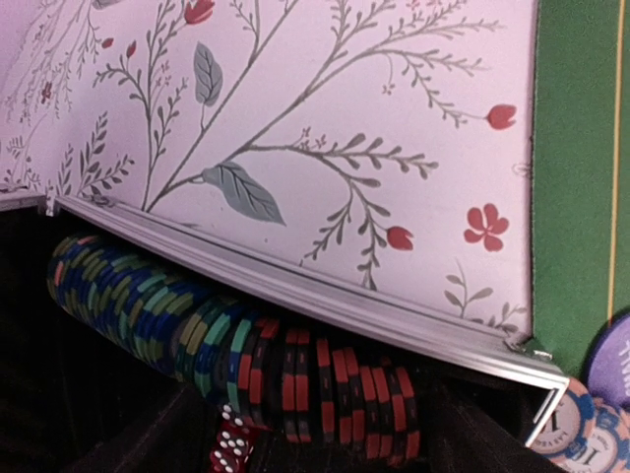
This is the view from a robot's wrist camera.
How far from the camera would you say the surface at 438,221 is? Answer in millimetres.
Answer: 110
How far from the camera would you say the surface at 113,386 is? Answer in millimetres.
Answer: 154
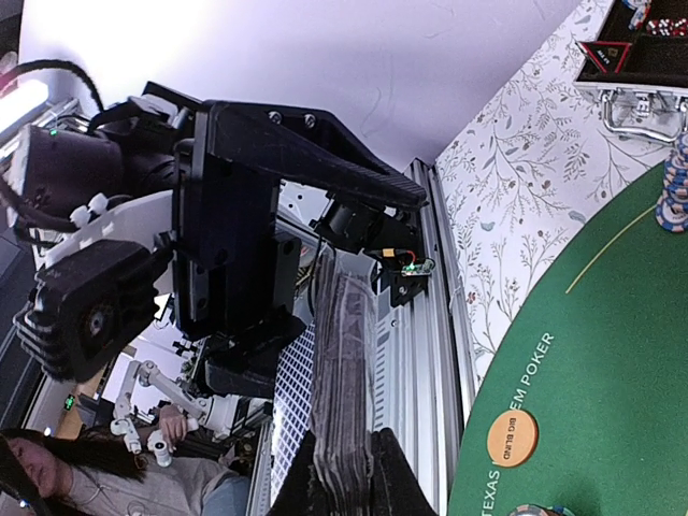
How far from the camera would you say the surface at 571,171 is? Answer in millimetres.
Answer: 320
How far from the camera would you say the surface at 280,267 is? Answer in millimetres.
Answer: 189
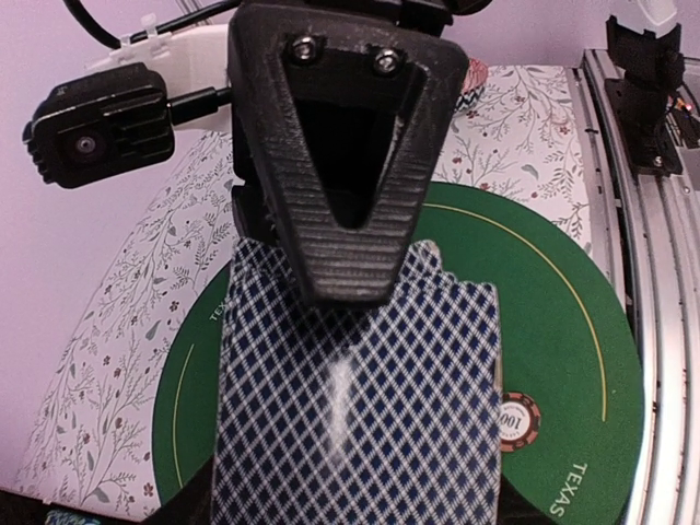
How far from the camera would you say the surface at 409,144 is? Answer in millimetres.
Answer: 81
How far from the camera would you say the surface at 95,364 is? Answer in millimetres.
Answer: 446
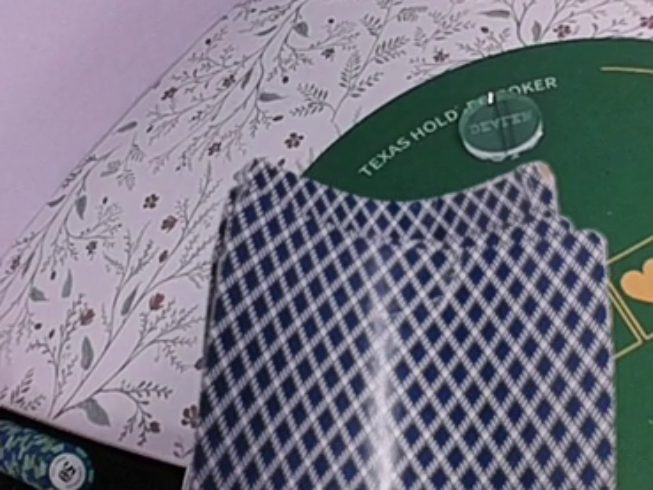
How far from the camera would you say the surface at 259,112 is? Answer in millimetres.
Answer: 533
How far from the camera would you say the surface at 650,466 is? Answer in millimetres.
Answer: 265
